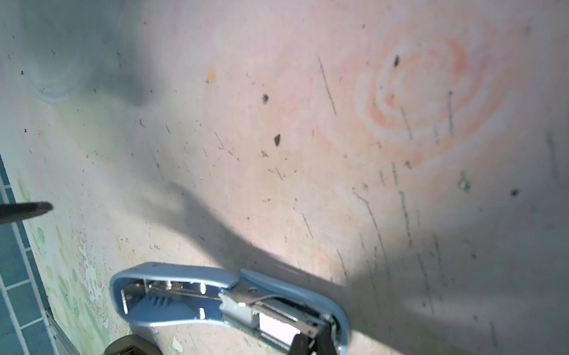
measured depth of the spot at (231, 72): 0.112m.
closest to lens, the spot at (360, 100) or the spot at (262, 321): The spot at (360, 100).
measured depth of the spot at (428, 126): 0.069m.
line length the spot at (262, 321) to the spot at (399, 14): 0.110m.
nearest pick (the spot at (364, 210), the spot at (514, 269)): The spot at (514, 269).
the spot at (360, 100) / the spot at (428, 126) distance: 0.022m.
